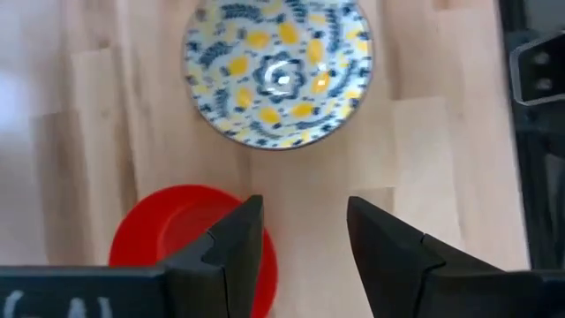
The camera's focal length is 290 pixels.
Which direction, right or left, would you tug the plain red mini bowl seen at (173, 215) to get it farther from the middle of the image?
left
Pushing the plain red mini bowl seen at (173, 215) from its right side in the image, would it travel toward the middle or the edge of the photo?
the edge
